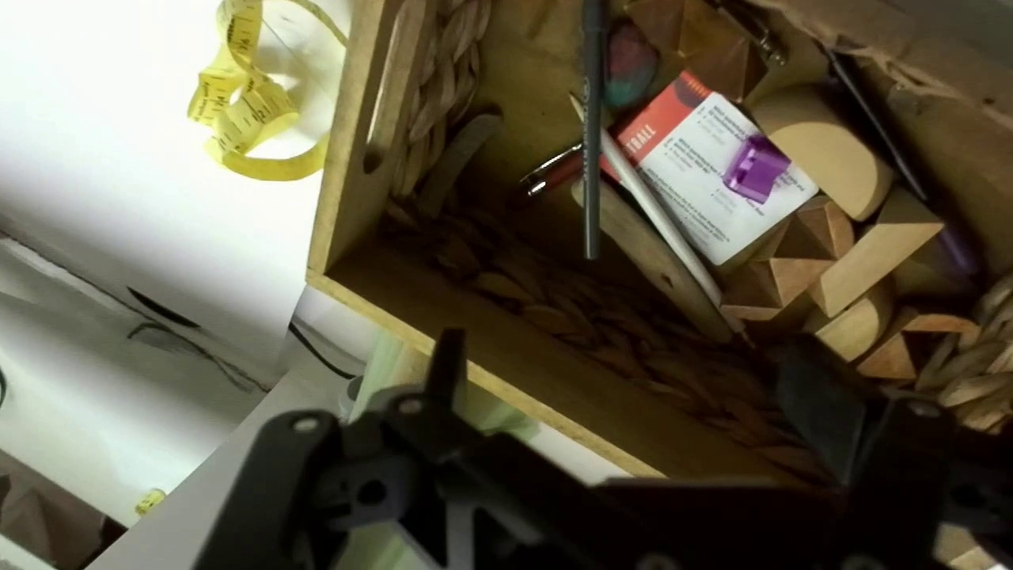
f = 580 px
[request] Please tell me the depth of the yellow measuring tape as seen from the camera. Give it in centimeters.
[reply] 31.4 cm.
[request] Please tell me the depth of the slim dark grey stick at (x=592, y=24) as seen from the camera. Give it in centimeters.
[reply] 26.0 cm.
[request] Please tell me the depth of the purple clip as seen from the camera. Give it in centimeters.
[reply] 26.3 cm.
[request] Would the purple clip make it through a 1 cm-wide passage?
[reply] No.
